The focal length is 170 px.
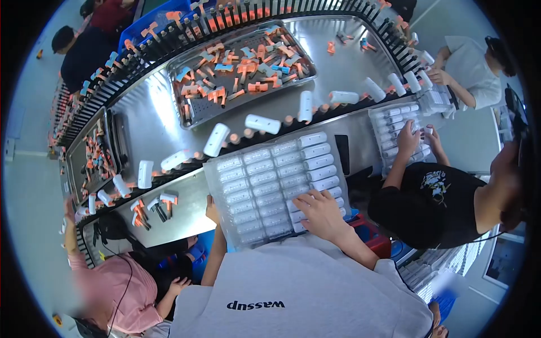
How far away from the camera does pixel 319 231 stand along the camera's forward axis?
1.197 ft

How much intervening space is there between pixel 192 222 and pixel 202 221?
46 mm

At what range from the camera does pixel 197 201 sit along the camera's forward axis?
2.111 feet

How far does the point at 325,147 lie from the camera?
45.7 centimetres

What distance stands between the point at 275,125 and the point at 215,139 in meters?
0.138

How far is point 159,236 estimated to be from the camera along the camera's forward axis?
2.101 feet

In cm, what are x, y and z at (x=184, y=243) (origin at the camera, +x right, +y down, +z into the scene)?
(-64.1, 54.9, 111.4)

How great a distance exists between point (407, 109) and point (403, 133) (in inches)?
11.43

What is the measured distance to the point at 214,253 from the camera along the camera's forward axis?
0.474m

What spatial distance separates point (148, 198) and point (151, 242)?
234 mm

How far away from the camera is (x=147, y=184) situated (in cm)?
38.8

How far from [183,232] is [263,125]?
56.9cm

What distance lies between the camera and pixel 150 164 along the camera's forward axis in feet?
1.291

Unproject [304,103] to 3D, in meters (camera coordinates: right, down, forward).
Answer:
(0.084, -0.159, 0.379)

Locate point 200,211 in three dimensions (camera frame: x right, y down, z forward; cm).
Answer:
(-27.6, 16.2, 64.2)

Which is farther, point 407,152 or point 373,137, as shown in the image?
point 373,137

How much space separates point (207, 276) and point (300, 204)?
0.334 m

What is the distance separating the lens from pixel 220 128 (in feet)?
1.232

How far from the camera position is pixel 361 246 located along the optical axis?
0.336 meters
